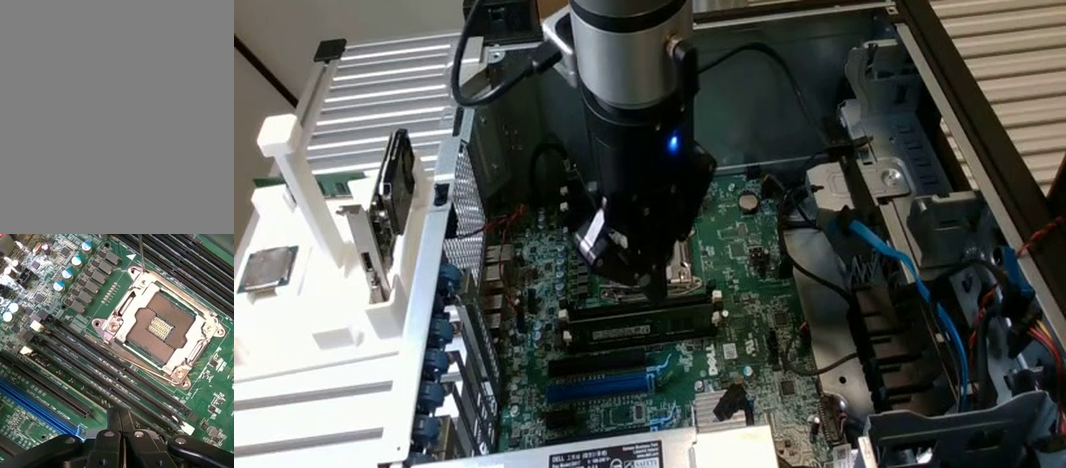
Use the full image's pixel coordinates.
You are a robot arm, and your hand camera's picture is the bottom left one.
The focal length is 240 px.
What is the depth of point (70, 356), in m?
0.21
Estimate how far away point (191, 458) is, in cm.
9.3
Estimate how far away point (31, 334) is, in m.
0.19
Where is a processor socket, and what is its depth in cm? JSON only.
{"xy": [159, 325], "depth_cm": 21.1}
